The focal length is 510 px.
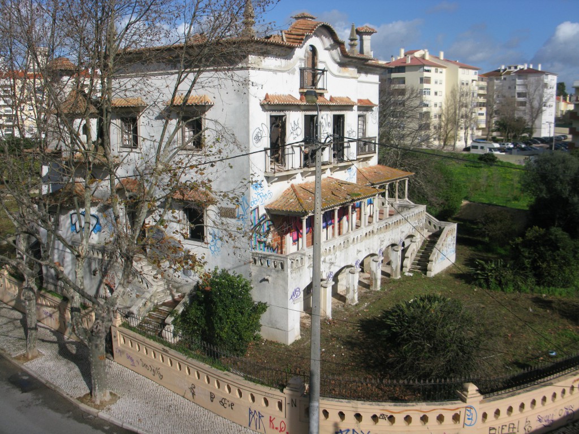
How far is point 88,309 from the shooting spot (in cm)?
1742

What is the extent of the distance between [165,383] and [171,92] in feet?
32.0

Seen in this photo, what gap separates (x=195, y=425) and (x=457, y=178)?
33549 mm

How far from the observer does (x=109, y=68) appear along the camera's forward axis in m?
13.1

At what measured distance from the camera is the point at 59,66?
1514cm

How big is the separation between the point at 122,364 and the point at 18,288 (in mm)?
7193

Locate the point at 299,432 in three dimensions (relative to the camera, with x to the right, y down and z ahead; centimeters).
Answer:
(22, 474, 1112)

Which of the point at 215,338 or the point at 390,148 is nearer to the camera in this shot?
the point at 215,338

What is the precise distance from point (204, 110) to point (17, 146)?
9.05 meters

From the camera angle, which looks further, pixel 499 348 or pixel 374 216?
pixel 374 216

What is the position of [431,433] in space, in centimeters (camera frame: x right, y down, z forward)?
(299, 455, 1062)

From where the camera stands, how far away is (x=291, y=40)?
1792 centimetres

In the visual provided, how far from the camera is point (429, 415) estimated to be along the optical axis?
10.6 m

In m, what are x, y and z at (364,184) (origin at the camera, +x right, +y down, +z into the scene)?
(3.44, -1.48, 23.00)

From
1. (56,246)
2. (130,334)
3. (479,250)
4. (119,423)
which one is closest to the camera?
(119,423)

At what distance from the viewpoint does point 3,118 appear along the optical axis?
1653 cm

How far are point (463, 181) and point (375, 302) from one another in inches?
986

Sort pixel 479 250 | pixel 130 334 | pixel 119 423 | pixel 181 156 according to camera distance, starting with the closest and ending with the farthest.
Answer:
pixel 119 423, pixel 130 334, pixel 181 156, pixel 479 250

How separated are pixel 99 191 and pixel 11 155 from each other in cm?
567

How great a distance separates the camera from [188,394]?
43.1 feet

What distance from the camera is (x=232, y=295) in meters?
15.8

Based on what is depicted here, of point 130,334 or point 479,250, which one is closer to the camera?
point 130,334

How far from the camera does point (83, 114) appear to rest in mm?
14344
